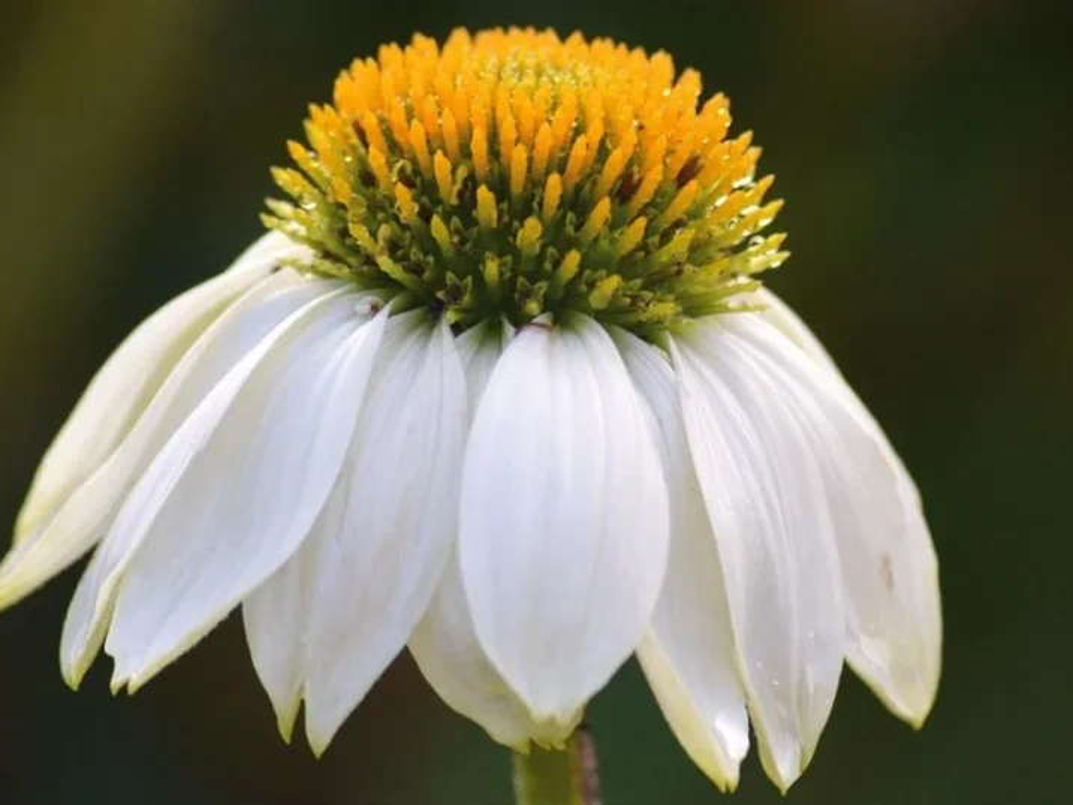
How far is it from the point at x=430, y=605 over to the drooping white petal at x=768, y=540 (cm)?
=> 2.1 centimeters
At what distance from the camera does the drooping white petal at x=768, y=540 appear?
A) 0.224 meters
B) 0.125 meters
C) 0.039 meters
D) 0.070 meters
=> B
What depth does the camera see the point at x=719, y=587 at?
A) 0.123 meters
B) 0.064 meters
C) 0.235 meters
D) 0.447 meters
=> A
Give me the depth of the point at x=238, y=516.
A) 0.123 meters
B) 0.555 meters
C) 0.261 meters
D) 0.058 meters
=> A
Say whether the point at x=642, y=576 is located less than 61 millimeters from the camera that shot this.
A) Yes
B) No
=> B
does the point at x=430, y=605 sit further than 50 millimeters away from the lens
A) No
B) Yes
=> B
